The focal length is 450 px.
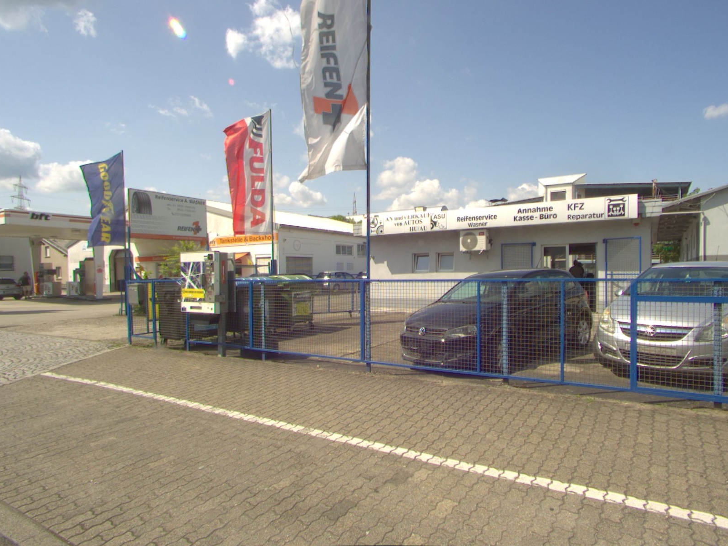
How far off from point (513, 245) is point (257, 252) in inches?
836

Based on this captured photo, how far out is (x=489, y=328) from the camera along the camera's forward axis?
5365mm

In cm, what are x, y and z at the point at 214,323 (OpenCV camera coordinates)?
(-258, 84, 788)

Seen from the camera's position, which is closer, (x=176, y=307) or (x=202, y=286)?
(x=202, y=286)

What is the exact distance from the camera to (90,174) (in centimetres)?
1729

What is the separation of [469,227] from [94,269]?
25863 mm

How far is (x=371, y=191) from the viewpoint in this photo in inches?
245

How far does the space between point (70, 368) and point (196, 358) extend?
1891 mm

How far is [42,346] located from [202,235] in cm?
393

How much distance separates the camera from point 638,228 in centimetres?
1237

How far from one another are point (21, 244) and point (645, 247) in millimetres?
60942

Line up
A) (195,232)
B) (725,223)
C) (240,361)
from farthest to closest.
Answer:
1. (725,223)
2. (195,232)
3. (240,361)

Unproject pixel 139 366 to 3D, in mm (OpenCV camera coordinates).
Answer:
(-3519, 1407, 7154)

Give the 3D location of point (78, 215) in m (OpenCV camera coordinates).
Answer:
(-17.05, -3.28, 27.60)

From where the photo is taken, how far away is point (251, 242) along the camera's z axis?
31847 millimetres

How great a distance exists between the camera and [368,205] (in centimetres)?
628

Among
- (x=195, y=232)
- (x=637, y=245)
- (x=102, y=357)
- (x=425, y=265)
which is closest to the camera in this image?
(x=102, y=357)

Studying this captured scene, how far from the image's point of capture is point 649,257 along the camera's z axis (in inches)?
481

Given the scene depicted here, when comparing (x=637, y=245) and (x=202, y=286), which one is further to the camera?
(x=637, y=245)

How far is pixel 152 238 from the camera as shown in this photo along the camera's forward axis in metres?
10.1

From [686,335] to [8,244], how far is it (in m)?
62.8

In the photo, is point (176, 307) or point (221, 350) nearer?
point (221, 350)

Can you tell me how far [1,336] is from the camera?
11.2 m
